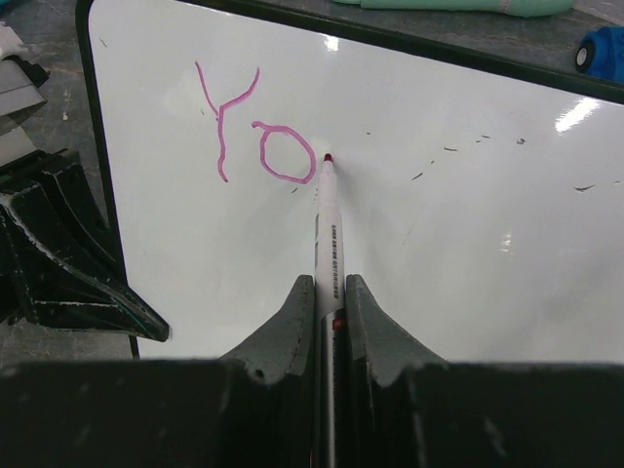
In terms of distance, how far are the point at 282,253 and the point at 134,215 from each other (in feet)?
0.288

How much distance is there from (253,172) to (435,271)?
0.097 metres

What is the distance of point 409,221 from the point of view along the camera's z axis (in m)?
0.186

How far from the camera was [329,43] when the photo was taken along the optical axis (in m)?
0.160

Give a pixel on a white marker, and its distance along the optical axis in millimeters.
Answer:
(326,229), 143 millimeters

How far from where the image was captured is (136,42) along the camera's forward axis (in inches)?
7.28

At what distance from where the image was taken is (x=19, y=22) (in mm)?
440

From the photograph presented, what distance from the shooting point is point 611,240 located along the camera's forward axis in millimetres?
160

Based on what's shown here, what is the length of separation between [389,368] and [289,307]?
44 millimetres

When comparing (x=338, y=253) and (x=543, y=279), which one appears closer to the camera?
(x=338, y=253)

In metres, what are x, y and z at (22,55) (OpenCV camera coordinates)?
(-0.153, -0.095, 0.232)

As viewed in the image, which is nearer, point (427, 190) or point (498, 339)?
point (427, 190)

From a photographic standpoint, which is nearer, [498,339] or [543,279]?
[543,279]

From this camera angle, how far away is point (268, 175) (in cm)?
19.8

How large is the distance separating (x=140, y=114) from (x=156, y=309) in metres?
0.131

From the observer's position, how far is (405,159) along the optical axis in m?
0.172

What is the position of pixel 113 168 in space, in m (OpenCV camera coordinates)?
(-0.103, -0.034, 0.226)

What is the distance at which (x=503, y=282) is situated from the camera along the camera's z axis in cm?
18.6
